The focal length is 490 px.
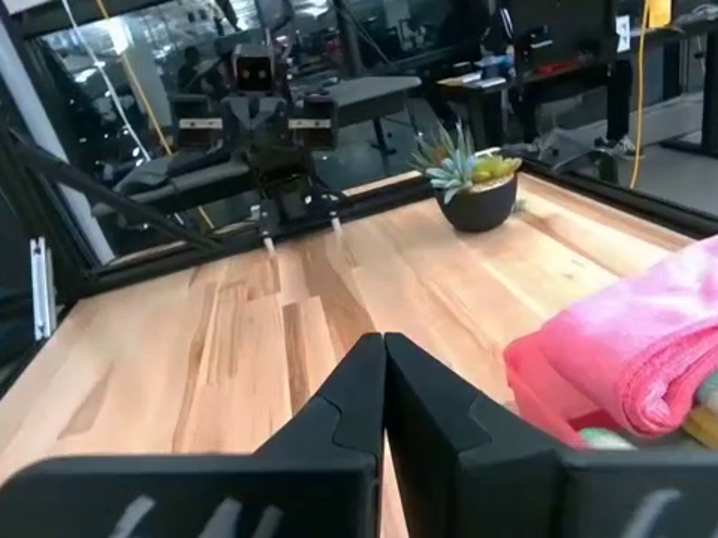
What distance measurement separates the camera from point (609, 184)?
0.620 meters

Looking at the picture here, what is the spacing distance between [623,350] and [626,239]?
32.7cm

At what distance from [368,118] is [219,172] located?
0.359 metres

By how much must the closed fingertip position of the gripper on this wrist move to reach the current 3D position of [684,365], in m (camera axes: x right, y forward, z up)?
(0.137, 0.108, -0.024)

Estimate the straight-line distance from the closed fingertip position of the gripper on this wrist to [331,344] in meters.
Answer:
0.350

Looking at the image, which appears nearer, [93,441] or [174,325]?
[93,441]

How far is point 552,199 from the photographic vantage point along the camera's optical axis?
2.125ft

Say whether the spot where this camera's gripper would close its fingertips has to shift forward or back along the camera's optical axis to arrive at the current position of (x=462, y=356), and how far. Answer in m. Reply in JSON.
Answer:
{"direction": "forward", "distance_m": 0.285}

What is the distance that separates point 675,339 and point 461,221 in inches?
15.36

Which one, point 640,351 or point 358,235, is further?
point 358,235

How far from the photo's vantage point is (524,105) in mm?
2558

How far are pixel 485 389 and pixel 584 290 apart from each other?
0.156m

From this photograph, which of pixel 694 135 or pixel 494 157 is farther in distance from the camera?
pixel 694 135

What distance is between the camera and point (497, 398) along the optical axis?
1.123ft

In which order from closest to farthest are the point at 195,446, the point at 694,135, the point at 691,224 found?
the point at 195,446 < the point at 691,224 < the point at 694,135

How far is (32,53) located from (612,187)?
3.446 metres

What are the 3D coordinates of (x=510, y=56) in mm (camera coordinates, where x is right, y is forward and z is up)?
(734, 2369, 1035)

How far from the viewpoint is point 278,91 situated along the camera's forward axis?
1.847ft

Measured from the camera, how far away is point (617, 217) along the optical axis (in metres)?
0.558

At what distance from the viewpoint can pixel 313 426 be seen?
0.209ft

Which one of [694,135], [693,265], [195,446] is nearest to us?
[693,265]

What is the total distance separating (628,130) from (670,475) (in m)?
3.766

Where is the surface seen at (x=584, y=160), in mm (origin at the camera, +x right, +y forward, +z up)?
(309, 675, 149)

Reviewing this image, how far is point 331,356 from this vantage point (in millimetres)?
436

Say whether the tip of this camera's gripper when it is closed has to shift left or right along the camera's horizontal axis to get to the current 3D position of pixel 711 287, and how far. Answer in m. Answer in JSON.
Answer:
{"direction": "right", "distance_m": 0.173}

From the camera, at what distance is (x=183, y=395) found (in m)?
0.430

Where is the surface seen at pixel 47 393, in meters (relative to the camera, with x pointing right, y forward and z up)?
(-0.323, 0.484, -0.129)
